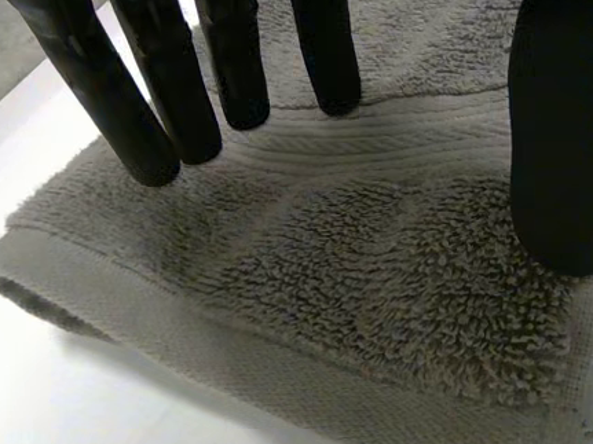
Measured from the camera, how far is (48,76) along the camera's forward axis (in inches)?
20.62

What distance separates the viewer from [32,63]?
0.592 m

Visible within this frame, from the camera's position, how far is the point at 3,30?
57.2 cm

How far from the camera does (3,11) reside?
0.567 meters

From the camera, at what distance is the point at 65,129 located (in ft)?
1.251

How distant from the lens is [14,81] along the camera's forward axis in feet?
1.927
